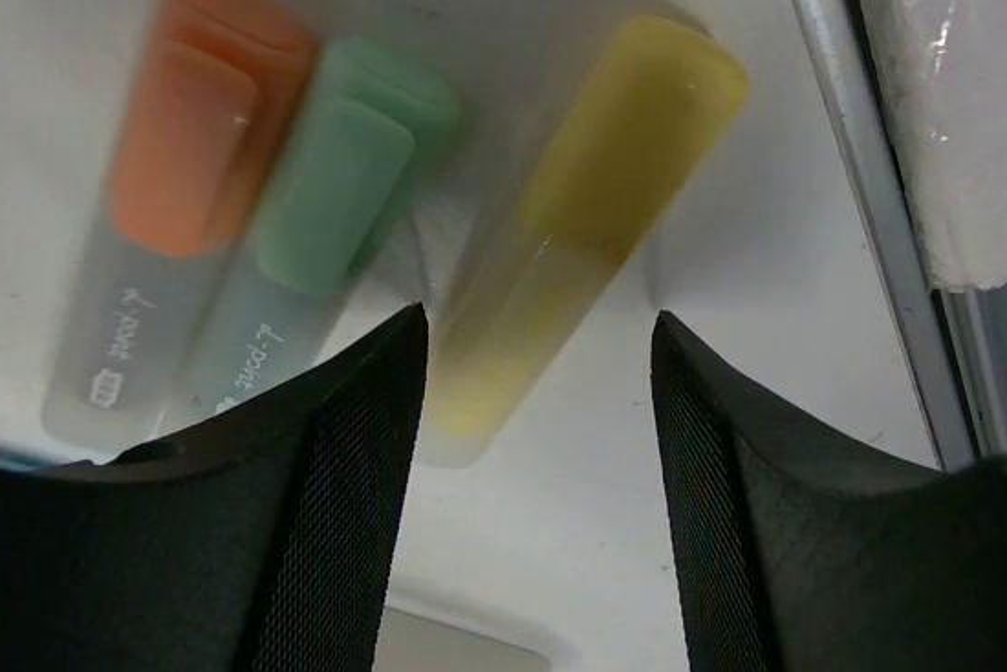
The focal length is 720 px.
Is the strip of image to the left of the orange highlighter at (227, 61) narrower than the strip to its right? Yes.
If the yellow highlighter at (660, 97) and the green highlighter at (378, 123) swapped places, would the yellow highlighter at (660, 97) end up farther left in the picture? Yes.
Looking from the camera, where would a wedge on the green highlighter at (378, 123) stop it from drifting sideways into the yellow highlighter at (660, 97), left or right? Right.
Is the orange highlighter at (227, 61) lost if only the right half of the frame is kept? Yes.
